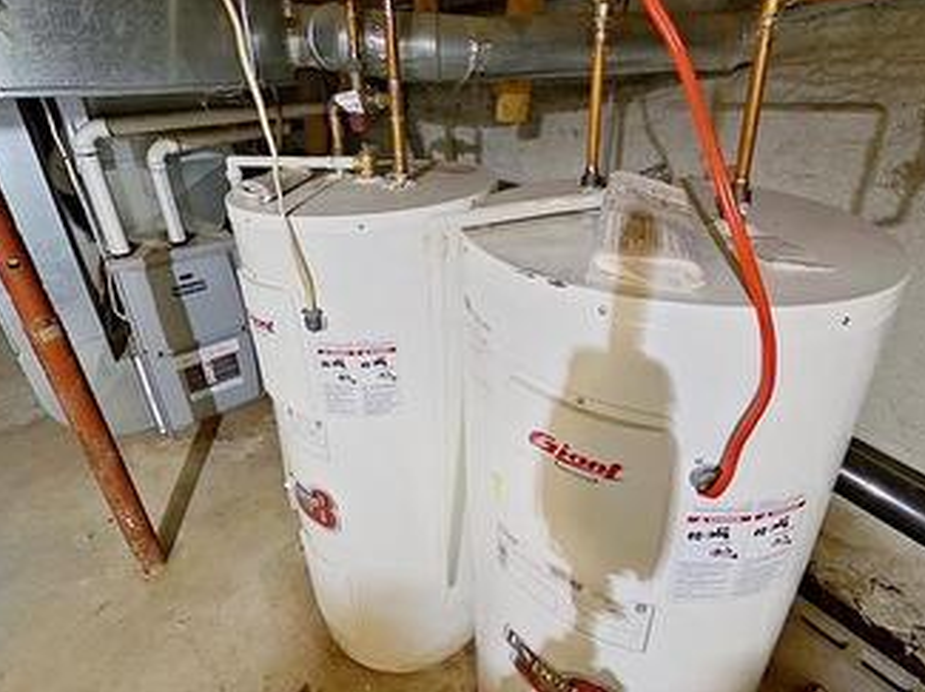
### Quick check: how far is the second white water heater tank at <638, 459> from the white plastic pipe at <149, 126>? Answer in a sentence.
The estimated distance from the white plastic pipe at <149, 126> to the second white water heater tank at <638, 459> is 1.99 m.

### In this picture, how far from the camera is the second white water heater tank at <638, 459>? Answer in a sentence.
The estimated depth of the second white water heater tank at <638, 459> from the camera is 0.85 m.

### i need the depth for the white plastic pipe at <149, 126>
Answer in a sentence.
From the viewpoint of this photo, the white plastic pipe at <149, 126> is 2.11 m away.

